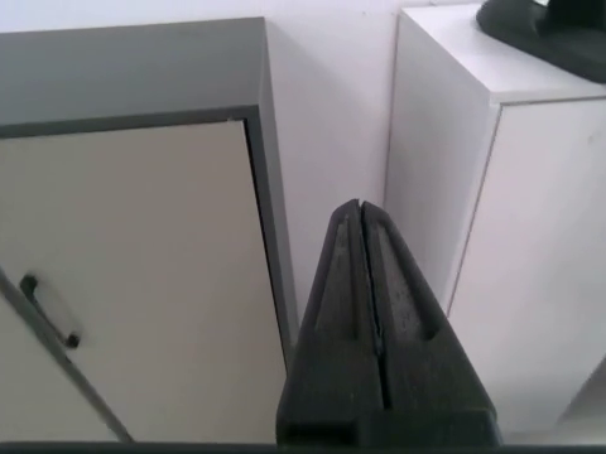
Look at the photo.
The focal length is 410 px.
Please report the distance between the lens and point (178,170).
Around 252 millimeters
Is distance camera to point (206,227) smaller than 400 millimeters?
Yes
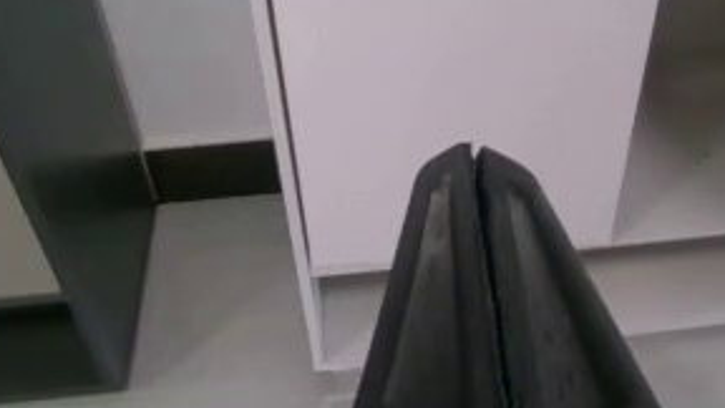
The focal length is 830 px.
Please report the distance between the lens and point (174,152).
Around 683 millimeters
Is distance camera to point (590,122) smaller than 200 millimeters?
No
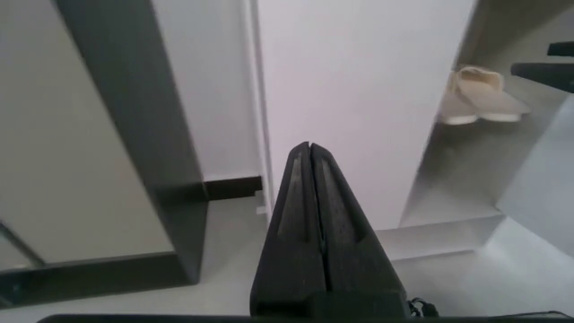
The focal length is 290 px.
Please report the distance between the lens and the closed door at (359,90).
Around 287 millimeters
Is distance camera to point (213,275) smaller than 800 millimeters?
Yes
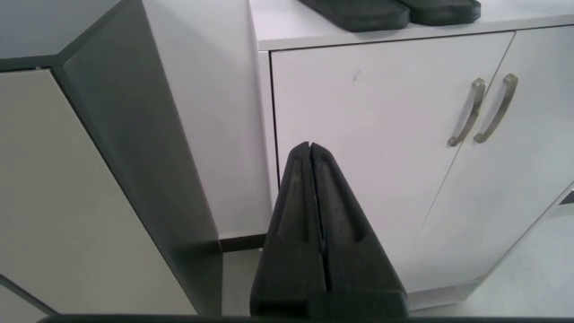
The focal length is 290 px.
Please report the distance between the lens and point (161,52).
Around 404 millimeters
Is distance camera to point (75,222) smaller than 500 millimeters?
Yes
